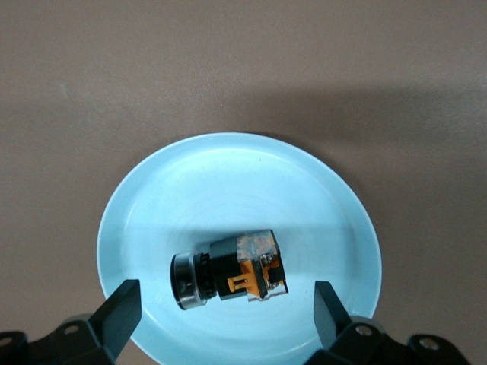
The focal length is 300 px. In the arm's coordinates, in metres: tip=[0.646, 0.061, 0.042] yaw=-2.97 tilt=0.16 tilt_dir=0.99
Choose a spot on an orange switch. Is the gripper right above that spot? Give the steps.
Orange switch: at (232, 269)
Going straight down, the gripper lands at: (229, 290)
Offset right in the image ≈ 0.002 m
Offset up in the image ≈ 0.012 m
Image right, in the arm's axes = (cos(yaw), sin(yaw)) = (cos(-2.97), sin(-2.97)) = (-0.985, -0.171)
Image up, in the arm's axes = (-sin(yaw), cos(yaw)) = (0.171, -0.985)
Move = offset right · image right + offset up · image up = 0.002 · (-0.985, -0.171) + 0.012 · (0.171, -0.985) = (0.000, -0.012) m
Target = tip + move = (0.646, 0.061) + (0.000, -0.012) = (0.646, 0.049) m
Distance to move = √(0.000² + (-0.012)²) = 0.012 m
Lined up (within 0.02 m)? 0.012 < 0.02, so yes
